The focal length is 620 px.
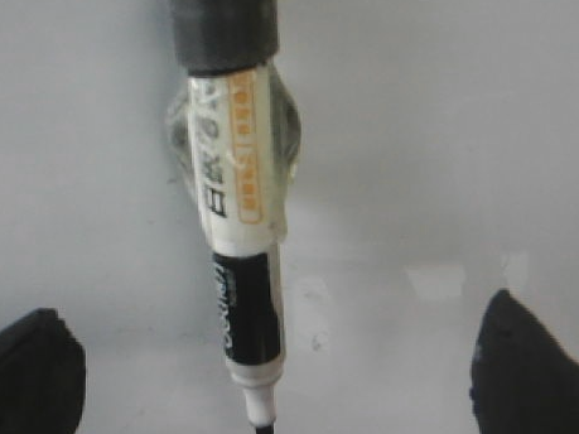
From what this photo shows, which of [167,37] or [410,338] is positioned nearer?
[167,37]

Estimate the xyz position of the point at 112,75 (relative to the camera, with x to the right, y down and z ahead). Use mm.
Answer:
(-40, -32, 140)

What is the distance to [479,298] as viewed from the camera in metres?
0.180

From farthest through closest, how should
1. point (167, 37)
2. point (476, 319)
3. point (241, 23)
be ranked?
point (476, 319) > point (167, 37) > point (241, 23)

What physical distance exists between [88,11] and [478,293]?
0.126m

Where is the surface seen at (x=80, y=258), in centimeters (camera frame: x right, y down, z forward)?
(-5.5, 1.1, 16.1)

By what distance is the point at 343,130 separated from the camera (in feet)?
0.498

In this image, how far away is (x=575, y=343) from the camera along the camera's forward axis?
191 mm

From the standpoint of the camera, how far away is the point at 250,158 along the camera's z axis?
12.2cm

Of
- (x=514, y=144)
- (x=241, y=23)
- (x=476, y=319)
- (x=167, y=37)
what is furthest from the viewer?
(x=476, y=319)

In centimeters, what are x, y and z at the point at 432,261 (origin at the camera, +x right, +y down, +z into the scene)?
(3.9, 1.2, 17.2)

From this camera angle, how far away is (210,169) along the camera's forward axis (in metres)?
0.123

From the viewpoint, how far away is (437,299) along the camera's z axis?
0.178 meters

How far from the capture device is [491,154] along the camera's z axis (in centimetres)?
15.9

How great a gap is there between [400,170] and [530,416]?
79 millimetres

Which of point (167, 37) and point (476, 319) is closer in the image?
point (167, 37)

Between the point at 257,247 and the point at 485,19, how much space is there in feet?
0.242

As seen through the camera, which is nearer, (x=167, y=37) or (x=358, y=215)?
(x=167, y=37)

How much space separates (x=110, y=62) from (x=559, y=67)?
0.105 meters

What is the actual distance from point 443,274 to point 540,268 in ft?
0.091

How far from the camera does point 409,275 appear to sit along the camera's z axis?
6.84 inches

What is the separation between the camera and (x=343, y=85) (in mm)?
147

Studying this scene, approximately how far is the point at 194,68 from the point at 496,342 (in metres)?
0.072
